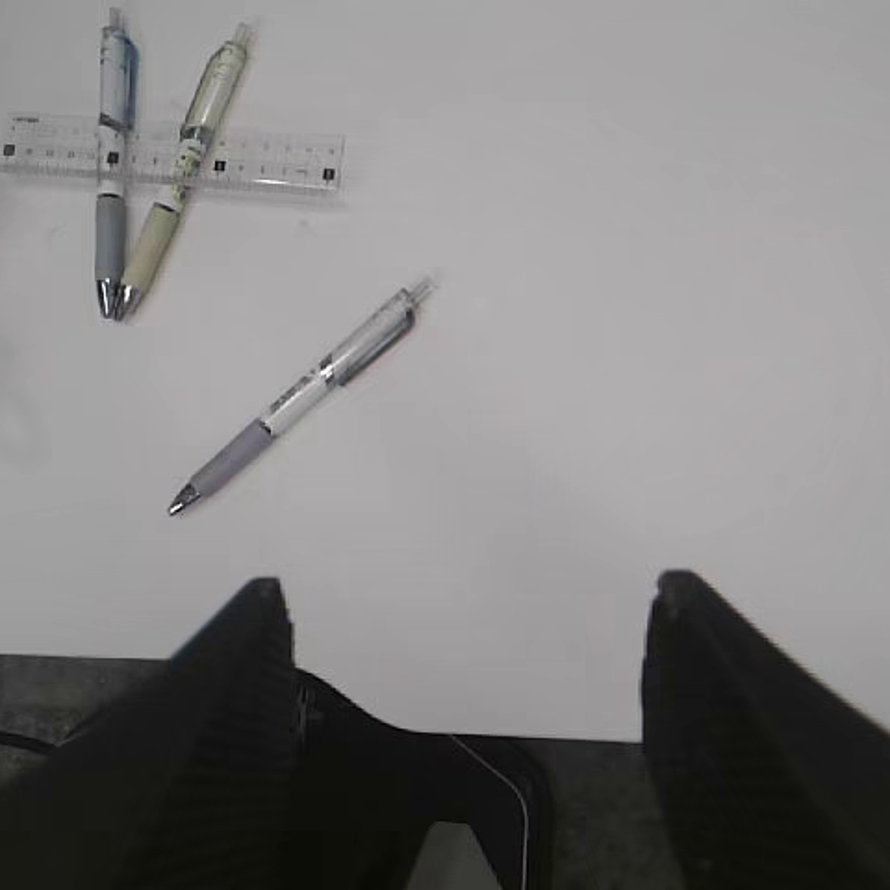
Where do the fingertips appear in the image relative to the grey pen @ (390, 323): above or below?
In the image, the fingertips are below the grey pen @ (390, 323).

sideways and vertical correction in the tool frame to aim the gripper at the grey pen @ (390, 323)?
Go 26 millimetres to the left and 55 millimetres down.

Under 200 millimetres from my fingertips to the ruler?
No.

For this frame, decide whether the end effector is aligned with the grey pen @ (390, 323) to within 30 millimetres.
No.

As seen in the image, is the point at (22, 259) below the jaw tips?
No.

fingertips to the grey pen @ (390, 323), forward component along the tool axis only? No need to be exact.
Close to 271 millimetres.

